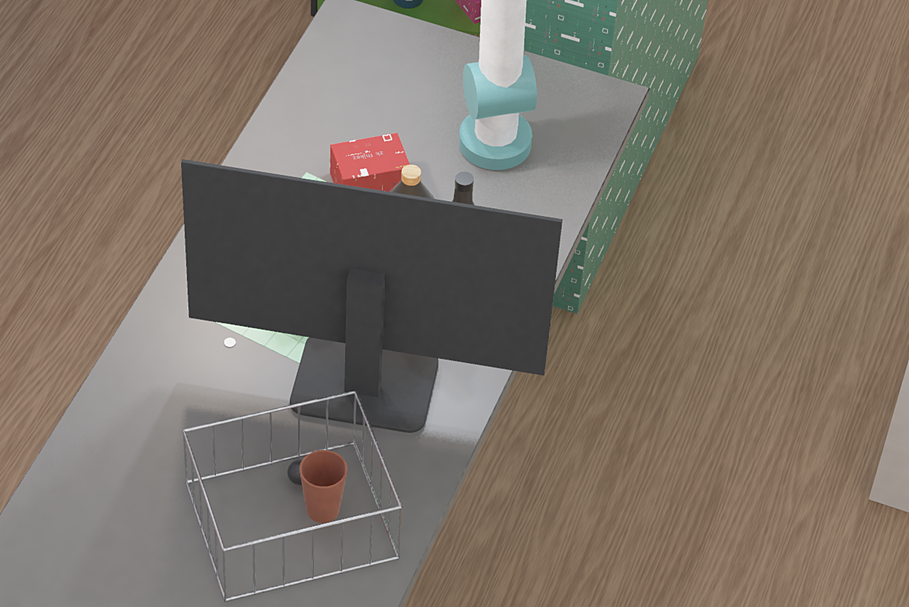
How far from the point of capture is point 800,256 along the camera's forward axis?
5.508 meters

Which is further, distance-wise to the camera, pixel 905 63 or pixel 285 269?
pixel 905 63

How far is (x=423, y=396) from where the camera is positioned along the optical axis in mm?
4009

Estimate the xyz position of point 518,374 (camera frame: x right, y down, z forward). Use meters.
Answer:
(0.135, 0.150, 5.250)

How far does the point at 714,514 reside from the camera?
5034 millimetres

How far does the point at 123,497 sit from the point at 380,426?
42.1cm

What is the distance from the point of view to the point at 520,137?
4368mm

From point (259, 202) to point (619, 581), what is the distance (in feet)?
4.908

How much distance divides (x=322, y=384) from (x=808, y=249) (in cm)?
182.2

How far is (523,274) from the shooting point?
12.352ft

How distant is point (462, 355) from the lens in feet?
12.894

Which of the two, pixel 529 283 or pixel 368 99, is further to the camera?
pixel 368 99

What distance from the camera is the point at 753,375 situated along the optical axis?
5.279m

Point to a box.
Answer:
(368, 162)

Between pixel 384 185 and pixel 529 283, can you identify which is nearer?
pixel 529 283

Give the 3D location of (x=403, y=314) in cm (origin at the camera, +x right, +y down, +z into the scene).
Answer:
(-7.9, 1.7, 388.2)

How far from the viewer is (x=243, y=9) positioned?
5.947m

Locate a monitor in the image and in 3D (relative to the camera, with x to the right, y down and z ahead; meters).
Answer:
(368, 284), at (-0.130, -0.029, 3.803)

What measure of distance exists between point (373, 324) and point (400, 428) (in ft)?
0.637
